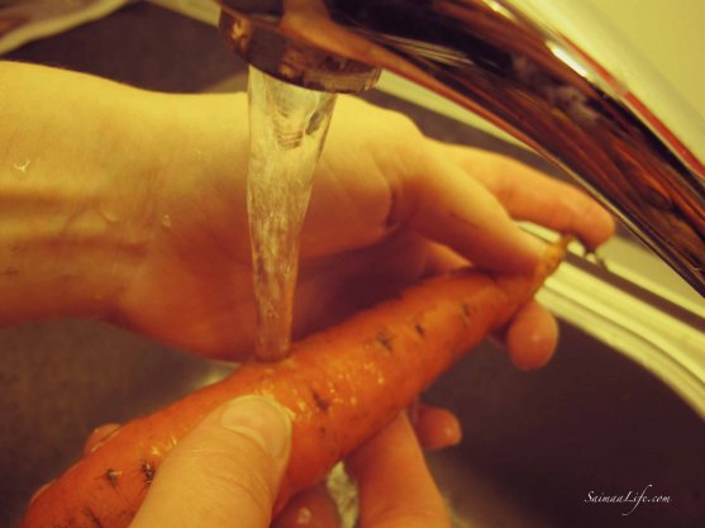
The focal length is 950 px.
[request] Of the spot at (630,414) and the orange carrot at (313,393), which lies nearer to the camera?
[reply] Going with the orange carrot at (313,393).
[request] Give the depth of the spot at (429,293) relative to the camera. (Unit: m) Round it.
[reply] 0.28 m, roughly.
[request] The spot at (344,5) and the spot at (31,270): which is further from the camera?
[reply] The spot at (31,270), by depth.
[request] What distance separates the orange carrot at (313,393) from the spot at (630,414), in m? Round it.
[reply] It's about 0.11 m.
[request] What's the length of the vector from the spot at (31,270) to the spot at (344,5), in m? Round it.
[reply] That's roughly 0.13 m.
